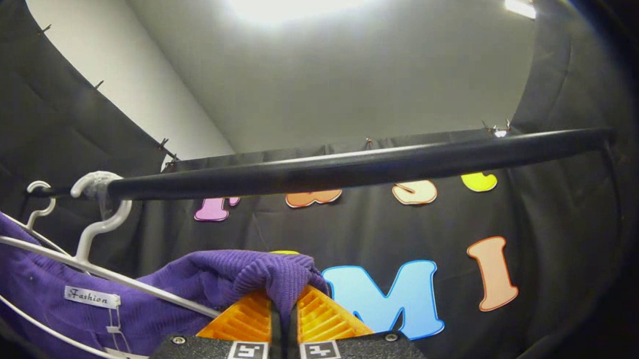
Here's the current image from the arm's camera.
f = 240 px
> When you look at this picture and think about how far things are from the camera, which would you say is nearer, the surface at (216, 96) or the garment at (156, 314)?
The garment at (156, 314).
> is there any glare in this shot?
yes, there's a bright overexposed light at the top of the picture.
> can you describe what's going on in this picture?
an orange gripper is holding onto a purple knit garment near a white hanger. a dark rail runs across the view, with white hangers hooked on it at the left. behind it there's a black backdrop decorated with colourful letters.
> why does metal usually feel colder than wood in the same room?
metal conducts heat away from your hand faster than wood does.
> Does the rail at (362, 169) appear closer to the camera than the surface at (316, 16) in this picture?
Yes.
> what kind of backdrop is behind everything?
black fabric-like sheeting with colourful letters on it
